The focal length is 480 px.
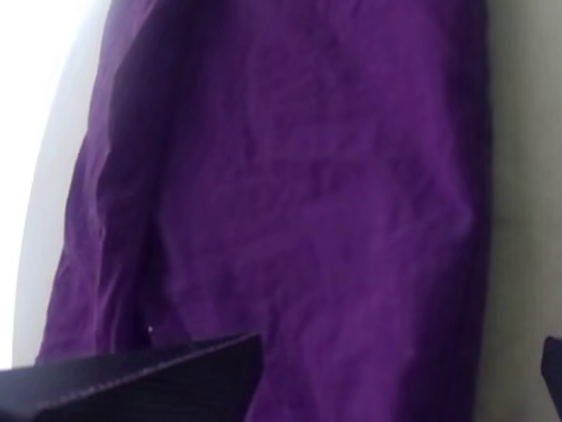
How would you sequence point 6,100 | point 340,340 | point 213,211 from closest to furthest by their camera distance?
point 340,340 < point 213,211 < point 6,100

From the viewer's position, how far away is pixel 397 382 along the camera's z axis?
115 mm

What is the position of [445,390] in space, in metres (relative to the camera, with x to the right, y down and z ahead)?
(0.040, 0.046, 0.111)

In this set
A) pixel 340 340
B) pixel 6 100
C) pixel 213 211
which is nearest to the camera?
pixel 340 340

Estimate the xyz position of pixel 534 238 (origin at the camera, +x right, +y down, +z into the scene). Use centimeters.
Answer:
(6.7, 0.7, 11.5)

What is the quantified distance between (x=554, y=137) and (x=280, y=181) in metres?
0.10

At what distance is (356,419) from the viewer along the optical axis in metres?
0.13

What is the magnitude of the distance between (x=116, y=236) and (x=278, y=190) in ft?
0.33

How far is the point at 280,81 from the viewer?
0.652ft

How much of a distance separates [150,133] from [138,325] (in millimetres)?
98

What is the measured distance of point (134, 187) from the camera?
0.24 meters

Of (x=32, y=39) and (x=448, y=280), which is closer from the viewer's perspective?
(x=448, y=280)

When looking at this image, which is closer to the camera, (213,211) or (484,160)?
(484,160)

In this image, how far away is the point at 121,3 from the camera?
0.996ft

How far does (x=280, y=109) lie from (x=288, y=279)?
0.07 metres

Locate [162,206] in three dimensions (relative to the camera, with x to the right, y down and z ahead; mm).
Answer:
(-62, -2, 242)

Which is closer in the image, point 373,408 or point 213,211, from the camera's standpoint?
point 373,408

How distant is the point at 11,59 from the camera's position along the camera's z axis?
63.4 centimetres

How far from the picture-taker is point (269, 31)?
8.36 inches

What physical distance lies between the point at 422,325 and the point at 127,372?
76 mm

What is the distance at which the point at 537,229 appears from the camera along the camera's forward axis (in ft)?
0.38

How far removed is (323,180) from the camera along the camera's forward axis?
170 millimetres

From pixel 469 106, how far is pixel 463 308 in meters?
0.06
